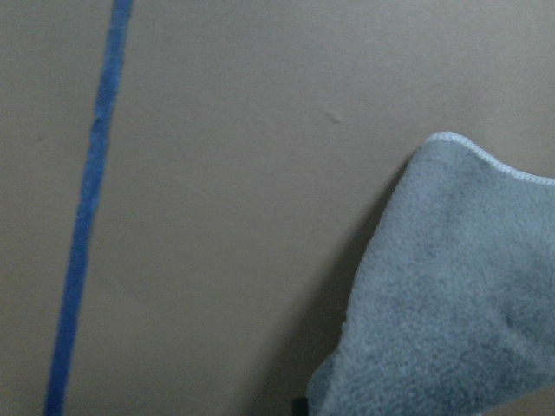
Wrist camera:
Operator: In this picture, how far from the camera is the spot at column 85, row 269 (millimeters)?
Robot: 197
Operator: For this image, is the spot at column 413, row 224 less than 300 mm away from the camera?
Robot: yep
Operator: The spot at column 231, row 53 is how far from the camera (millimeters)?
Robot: 188
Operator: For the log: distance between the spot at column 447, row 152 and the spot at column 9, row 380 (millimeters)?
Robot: 242
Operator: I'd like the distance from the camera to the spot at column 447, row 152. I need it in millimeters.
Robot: 182
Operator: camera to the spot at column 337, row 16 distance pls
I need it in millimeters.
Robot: 186
